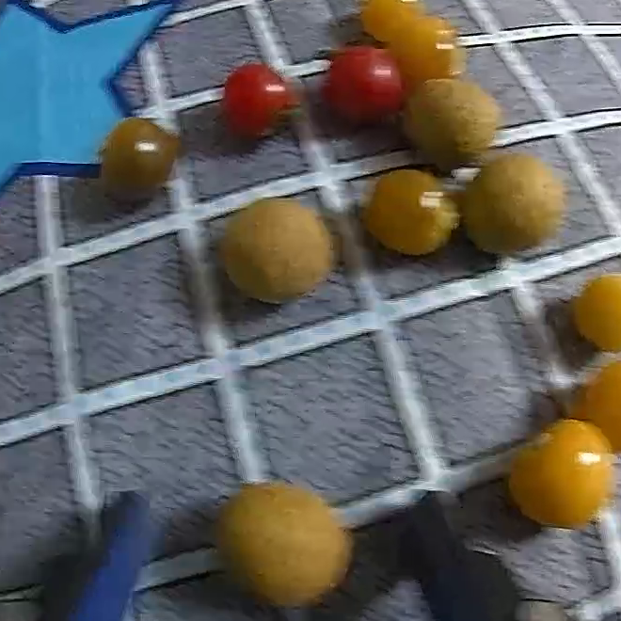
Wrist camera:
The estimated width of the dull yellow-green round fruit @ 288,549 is 1 inch.
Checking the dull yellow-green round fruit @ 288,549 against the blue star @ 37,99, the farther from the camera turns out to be the blue star.
